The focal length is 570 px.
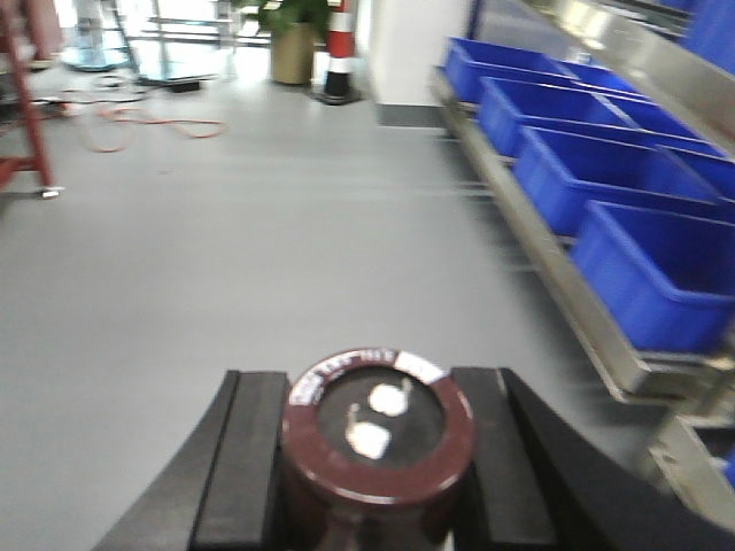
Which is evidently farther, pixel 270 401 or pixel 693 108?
pixel 693 108

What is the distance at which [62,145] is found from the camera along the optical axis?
7.792 feet

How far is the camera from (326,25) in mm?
2968

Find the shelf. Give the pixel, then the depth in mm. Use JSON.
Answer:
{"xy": [550, 277], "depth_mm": 1458}

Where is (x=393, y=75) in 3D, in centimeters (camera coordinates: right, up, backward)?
(12.6, 85.8, -267.9)

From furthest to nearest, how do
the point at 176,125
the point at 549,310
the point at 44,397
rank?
the point at 176,125 > the point at 549,310 > the point at 44,397

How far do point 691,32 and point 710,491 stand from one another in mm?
887

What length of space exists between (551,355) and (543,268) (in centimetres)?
29.3

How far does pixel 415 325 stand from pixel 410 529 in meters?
1.589

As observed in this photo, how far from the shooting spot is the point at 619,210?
1.380m

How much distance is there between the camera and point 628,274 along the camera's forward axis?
4.031 feet

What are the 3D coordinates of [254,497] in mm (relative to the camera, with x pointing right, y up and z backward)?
(-18, -38, -90)

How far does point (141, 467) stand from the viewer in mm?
1233

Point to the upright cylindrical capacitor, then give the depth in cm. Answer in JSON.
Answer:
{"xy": [378, 445], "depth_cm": 9.9}

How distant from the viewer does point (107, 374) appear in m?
1.427

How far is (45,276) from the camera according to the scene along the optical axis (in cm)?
171.0

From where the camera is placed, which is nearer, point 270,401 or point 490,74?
point 270,401

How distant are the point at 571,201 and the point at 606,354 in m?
0.433

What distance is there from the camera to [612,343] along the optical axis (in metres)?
1.236
